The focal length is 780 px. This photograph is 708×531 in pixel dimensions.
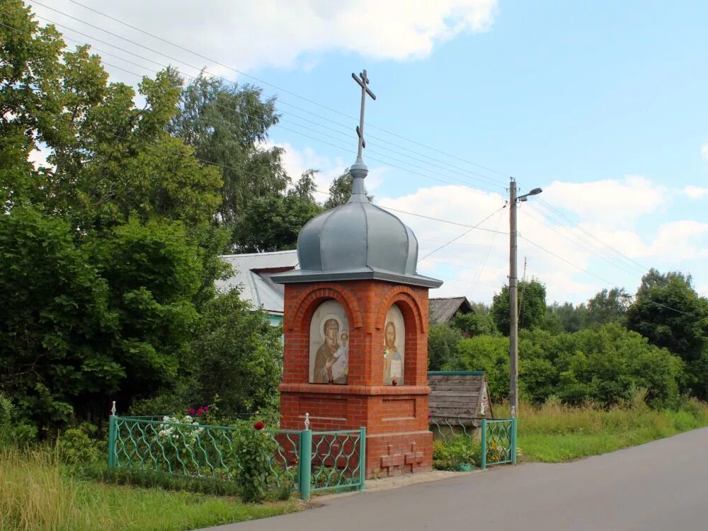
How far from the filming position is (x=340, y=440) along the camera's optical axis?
10866 millimetres

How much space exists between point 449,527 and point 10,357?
8.53 meters

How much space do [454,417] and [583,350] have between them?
15674 mm

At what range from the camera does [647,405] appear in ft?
86.9

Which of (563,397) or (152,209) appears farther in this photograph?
(563,397)

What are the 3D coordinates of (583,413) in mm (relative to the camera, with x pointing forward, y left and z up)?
(22456, -6603, -4244)

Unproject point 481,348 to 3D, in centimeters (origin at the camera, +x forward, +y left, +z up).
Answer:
(2893, -471, -309)

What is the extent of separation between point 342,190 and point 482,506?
32572 mm

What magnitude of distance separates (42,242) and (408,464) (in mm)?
6949

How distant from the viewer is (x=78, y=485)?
30.4 feet

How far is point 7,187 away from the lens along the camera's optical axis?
560 inches

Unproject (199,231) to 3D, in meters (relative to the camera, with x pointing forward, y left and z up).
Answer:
(19.38, 3.87, 0.86)

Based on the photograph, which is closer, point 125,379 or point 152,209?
point 125,379

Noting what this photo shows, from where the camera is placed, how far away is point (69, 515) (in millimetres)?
7429

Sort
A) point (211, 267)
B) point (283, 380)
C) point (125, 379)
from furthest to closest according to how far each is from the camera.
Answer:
point (211, 267), point (125, 379), point (283, 380)

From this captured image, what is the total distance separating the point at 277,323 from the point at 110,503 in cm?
1857

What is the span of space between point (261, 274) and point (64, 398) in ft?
56.6

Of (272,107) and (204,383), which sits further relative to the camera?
(272,107)

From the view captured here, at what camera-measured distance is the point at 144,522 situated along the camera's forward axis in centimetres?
763

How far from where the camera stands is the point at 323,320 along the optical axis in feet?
39.1

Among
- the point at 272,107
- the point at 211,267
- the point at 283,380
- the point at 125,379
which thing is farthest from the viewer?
the point at 272,107

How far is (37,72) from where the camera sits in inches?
694

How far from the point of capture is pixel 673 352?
35.2m
